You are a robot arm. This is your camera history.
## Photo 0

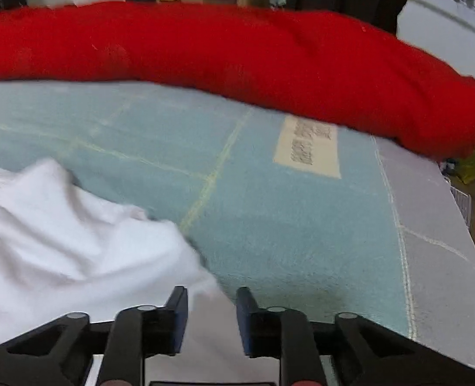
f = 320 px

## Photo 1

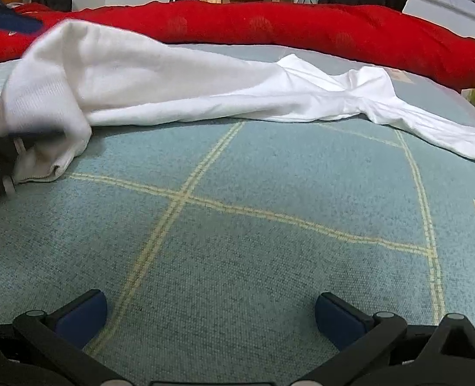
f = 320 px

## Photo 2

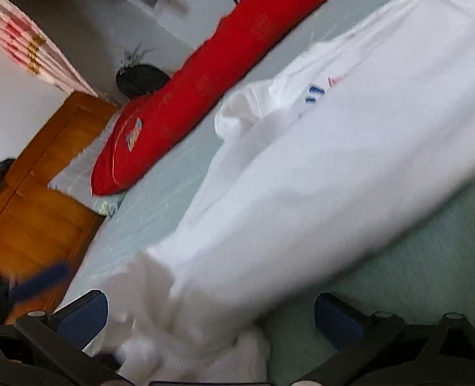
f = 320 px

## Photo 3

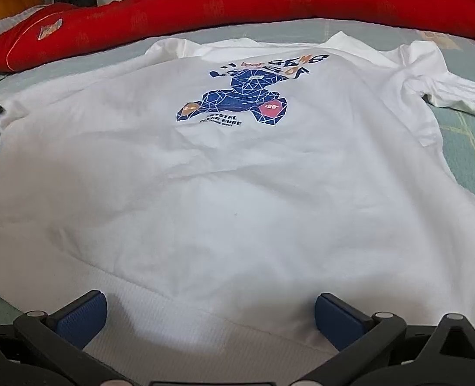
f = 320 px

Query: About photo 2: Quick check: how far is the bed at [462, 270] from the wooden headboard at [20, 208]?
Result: 156.1 cm
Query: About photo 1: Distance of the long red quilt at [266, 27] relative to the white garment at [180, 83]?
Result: 49.5 cm
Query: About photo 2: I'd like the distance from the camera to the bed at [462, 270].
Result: 9.7 cm
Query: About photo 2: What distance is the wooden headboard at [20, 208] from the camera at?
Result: 123.1 cm
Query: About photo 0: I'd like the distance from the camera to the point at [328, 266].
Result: 23.6 cm
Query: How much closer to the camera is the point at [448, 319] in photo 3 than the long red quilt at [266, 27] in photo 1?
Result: 59.4 cm
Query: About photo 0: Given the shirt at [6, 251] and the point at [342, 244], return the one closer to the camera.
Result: the shirt at [6, 251]
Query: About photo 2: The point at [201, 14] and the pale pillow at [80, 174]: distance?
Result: 167.6 cm
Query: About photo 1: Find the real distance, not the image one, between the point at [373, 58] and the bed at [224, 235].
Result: 68.6 cm
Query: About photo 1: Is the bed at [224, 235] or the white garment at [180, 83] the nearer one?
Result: the bed
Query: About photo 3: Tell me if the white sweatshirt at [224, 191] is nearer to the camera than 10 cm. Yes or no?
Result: no
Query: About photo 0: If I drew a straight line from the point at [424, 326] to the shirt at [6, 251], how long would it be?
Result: 31.0 cm
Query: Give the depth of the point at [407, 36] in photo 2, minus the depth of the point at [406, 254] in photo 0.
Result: -11.1 cm
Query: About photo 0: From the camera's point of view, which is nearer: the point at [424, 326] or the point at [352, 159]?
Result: the point at [424, 326]
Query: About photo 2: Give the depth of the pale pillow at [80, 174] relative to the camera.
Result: 133.9 cm
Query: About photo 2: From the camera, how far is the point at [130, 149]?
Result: 102.2 cm
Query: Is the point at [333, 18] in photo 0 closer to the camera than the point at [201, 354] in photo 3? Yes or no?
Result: no
